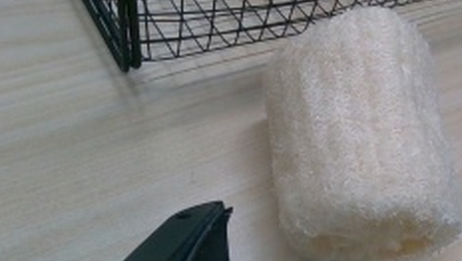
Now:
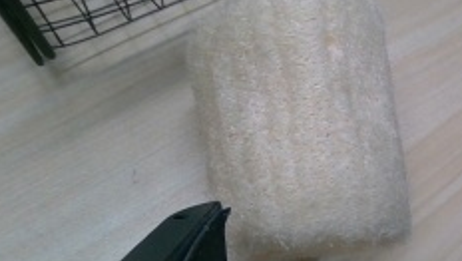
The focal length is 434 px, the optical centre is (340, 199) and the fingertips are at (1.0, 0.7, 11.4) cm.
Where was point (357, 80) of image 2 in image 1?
[420, 96]
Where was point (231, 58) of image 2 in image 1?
[320, 65]
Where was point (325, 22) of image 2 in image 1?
[399, 47]
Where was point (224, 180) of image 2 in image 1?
[308, 159]
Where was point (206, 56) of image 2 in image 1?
[293, 65]
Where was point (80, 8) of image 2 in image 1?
[177, 32]
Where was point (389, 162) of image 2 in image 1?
[447, 162]
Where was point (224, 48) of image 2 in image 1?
[313, 58]
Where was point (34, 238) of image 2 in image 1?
[92, 219]
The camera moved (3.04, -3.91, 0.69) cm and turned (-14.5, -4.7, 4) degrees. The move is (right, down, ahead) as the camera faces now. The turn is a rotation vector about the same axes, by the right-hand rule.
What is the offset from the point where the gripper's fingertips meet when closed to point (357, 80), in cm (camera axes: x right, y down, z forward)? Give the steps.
Match in image 1: (420, 96)
Lens distortion: small
Corrected for the turn = (420, 96) rotated by (14.5, 4.7, -4) degrees = (455, -41)
Disparity in y = -41 - 80 = -121 px
Pixels from centre = -41 - 199 = -240 px
Depth = (focal length × move down - pixels from centre × move ahead) / disparity = (434 × (-3.91) - (-240) × 0.69) / (-121) = (-1696.94 - (-165.6)) / (-121) = -1531.34 / (-121) = 12.7 cm
Right of the camera = (x - centre x) × depth / focal length = (357 - 340) × 12.7 / 434 = 0.5 cm
Down from the camera = (y - centre y) × depth / focal length = (80 - 199) × 12.7 / 434 = -3.5 cm
From the fingertips = (right, down, depth) - fingertips = (0.5, -3.5, 12.7) - (1.0, 0.7, 11.4) = (-0.5, -4.2, 1.3) cm
Between the fingers? no
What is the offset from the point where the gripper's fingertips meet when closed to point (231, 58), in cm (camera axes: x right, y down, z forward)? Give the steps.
Match in image 1: (320, 65)
Lens distortion: small
Corrected for the turn = (320, 65) rotated by (14.5, 4.7, -4) degrees = (341, -68)
Disparity in y = -68 - 58 = -126 px
Pixels from centre = -68 - 199 = -267 px
Depth = (focal length × move down - pixels from centre × move ahead) / disparity = (434 × (-3.91) - (-267) × 0.69) / (-126) = (-1696.94 - (-184.23)) / (-126) = -1512.71 / (-126) = 12.0 cm
Right of the camera = (x - centre x) × depth / focal length = (231 - 340) × 12.0 / 434 = -3.0 cm
Down from the camera = (y - centre y) × depth / focal length = (58 - 199) × 12.0 / 434 = -3.9 cm
From the fingertips = (right, down, depth) - fingertips = (-3.0, -3.9, 12.0) - (1.0, 0.7, 11.4) = (-4.0, -4.6, 0.6) cm
Between the fingers? no
